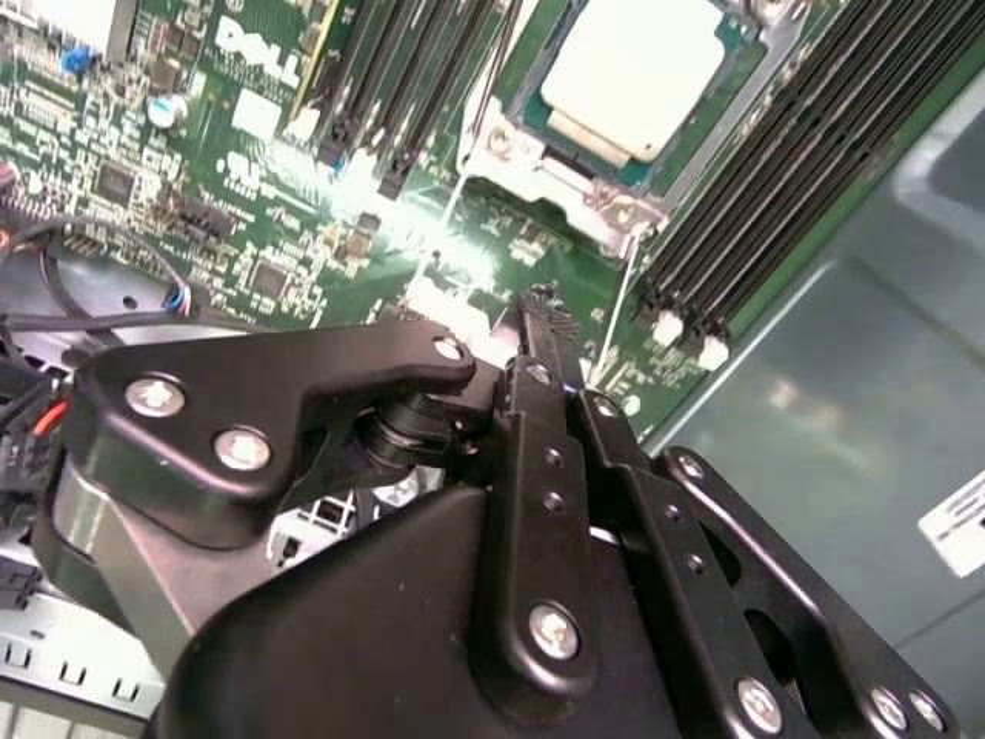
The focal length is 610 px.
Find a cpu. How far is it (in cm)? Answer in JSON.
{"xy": [630, 70], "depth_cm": 17.5}
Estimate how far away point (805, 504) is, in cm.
17.1
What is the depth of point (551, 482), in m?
0.09
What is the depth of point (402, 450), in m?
0.11
